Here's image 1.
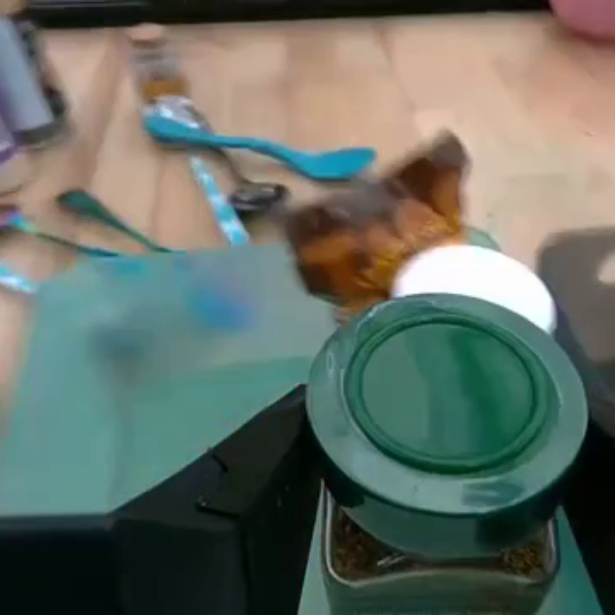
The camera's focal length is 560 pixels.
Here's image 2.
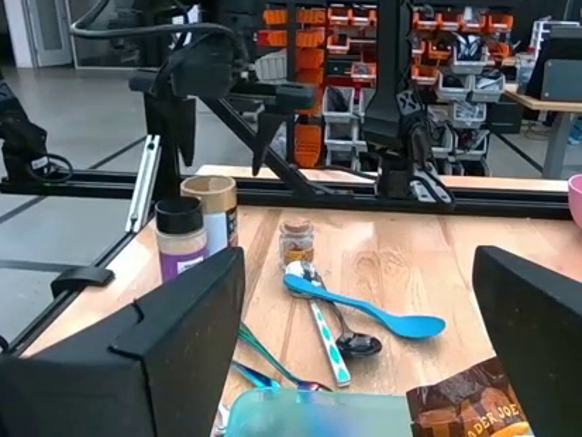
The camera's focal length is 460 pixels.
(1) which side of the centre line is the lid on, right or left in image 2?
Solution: Left.
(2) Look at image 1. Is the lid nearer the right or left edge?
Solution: Right.
